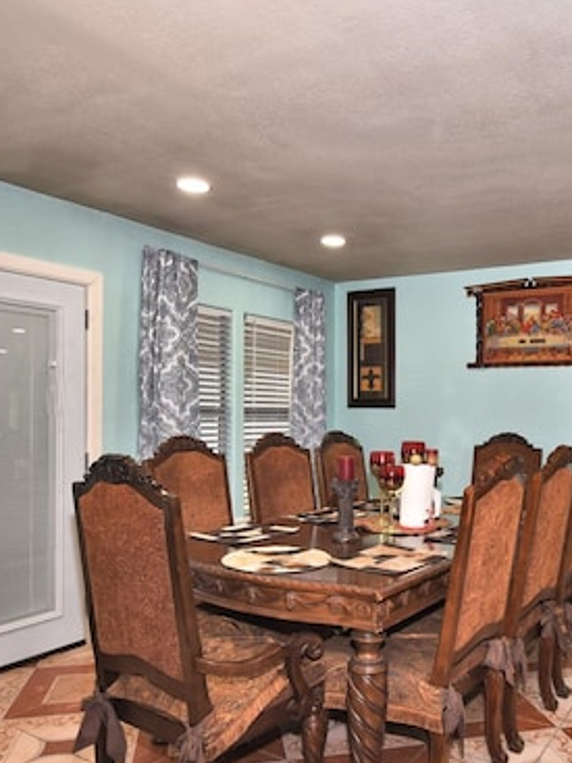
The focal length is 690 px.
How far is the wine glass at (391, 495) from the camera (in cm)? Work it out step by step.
Opposite edges: (393, 462), (386, 525)
Real span ≈ 26.6 cm
Span in the image = √((393 − 386)² + (525 − 462)²) = 63 px
Depth = focal length × real span / span in the image = 690 × 26.6 / 63 = 291.3 cm
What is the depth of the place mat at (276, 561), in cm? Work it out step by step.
Opposite edges: (220, 560), (332, 560)
Real span ≈ 38.7 cm
Span in the image = 332 − 220 = 112 px
Depth = focal length × real span / span in the image = 690 × 38.7 / 112 = 238.4 cm
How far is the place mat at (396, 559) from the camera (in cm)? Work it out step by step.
Opposite edges: (332, 559), (444, 559)
Real span ≈ 38.7 cm
Span in the image = 444 − 332 = 112 px
Depth = focal length × real span / span in the image = 690 × 38.7 / 112 = 238.4 cm
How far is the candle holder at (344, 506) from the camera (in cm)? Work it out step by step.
Opposite edges: (344, 479), (345, 543)
Real span ≈ 25.9 cm
Span in the image = √((345 − 344)² + (543 − 479)²) = 64 px
Depth = focal length × real span / span in the image = 690 × 25.9 / 64 = 279.2 cm
